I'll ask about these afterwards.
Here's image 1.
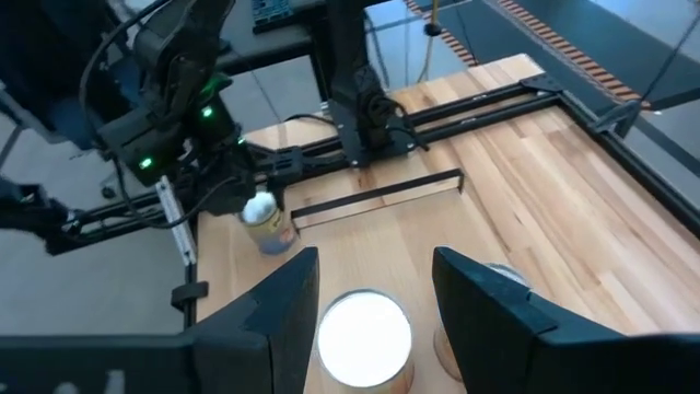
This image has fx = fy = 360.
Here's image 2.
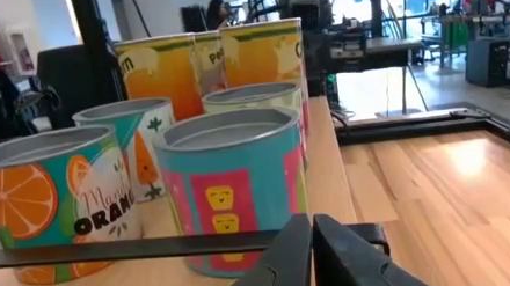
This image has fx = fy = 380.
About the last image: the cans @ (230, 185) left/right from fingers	Left by 31 millimeters.
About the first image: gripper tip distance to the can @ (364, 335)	162 millimeters.
